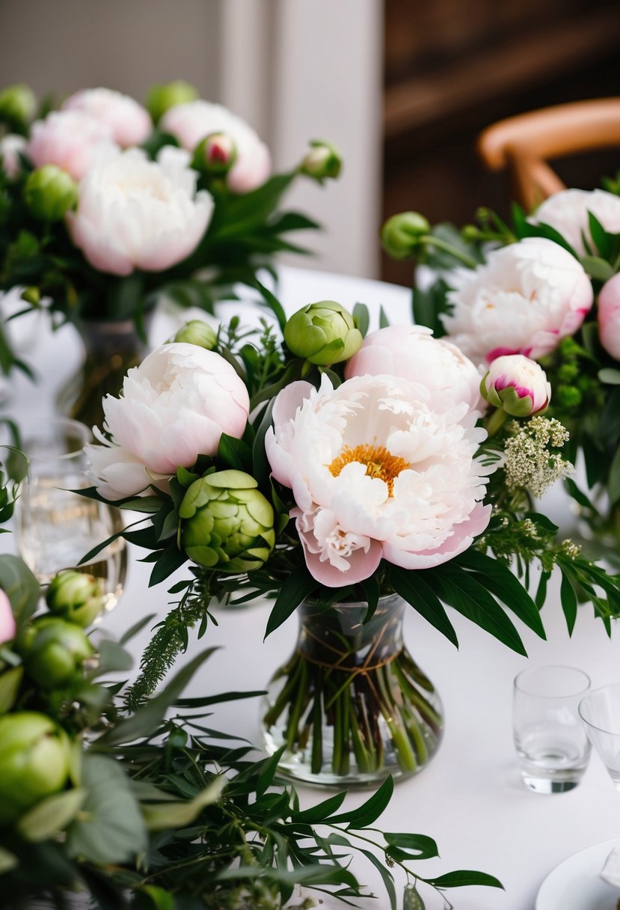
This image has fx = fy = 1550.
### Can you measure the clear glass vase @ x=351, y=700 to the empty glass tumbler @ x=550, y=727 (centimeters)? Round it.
14 centimeters

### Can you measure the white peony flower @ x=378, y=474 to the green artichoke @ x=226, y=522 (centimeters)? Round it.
11 centimeters

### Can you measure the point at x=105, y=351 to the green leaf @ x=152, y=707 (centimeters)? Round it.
69 centimeters

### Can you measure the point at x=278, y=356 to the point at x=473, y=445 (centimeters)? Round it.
16 centimeters

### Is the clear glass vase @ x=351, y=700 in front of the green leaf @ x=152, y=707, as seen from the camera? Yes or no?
No

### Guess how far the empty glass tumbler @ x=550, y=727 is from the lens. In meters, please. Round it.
1.06 meters

